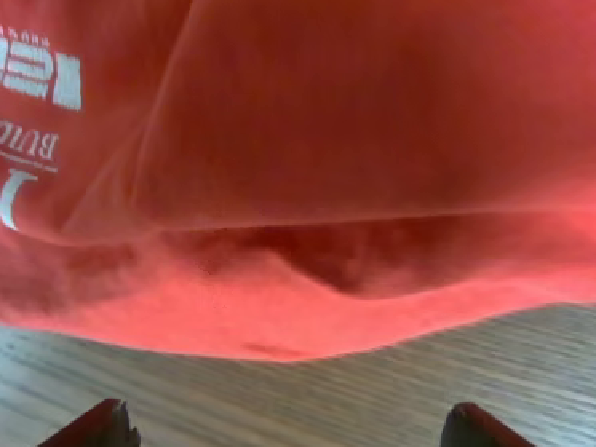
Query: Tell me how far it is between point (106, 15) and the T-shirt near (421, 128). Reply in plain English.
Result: Straight line: 0.089 metres.
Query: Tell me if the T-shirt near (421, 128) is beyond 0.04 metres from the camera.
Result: yes
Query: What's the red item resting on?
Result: It's lying on a brownish-grey surface with a wood-like grain.
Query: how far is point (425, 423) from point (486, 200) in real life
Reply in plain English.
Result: My estimate is 0.079 metres.
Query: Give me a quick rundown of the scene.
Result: A folded or bunched piece of red fabric with white printing at the left fills most of the view. Below it is a wood-grain surface, and two dark reddish gripper tips show at the bottom edge. The image is fairly blurry.
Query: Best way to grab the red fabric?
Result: Pinch a loose fold and lift gently.
